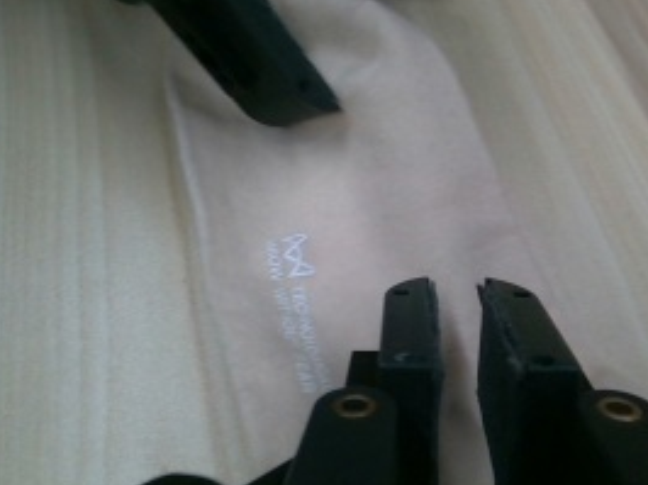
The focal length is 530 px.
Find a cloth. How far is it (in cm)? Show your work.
Pixel: (349, 203)
Edges: (210, 319), (529, 263)
Apparent size = √((529 - 210)² + (319 - 263)²) = 324 px
Physical size ≈ 8.2 cm
Depth = focal length · physical size / apparent size = 530 · 8.2 / 324 = 13.4 cm
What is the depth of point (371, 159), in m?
0.15
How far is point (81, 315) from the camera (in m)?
0.12
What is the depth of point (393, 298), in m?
0.09
